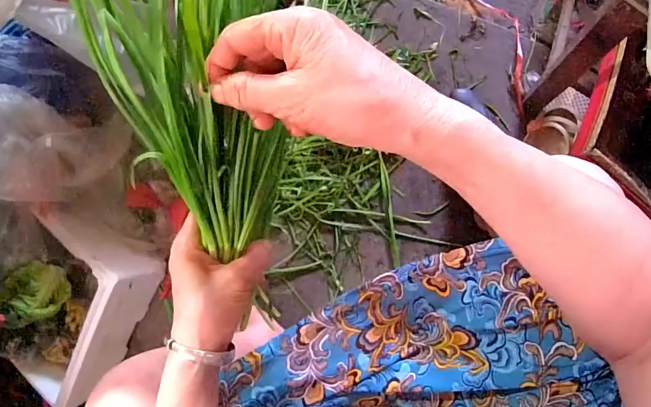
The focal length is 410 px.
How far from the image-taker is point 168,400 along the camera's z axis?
0.279m

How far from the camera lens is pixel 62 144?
595 mm

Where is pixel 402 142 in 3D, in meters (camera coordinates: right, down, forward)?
(0.038, -0.030, 0.198)

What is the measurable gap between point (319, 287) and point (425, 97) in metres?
0.610

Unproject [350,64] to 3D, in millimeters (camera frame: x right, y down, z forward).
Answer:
(13, -68, 192)

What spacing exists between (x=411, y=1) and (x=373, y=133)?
0.659m

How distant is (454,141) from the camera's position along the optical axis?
0.633 feet

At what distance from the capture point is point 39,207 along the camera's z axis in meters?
0.647

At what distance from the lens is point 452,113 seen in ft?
0.632

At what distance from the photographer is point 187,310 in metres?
0.286

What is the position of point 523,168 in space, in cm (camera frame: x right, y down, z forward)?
(10.1, -2.0, 19.2)

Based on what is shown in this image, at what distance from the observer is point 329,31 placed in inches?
7.76

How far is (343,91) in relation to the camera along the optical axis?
0.633 feet

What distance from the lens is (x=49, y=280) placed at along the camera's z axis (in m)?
0.651
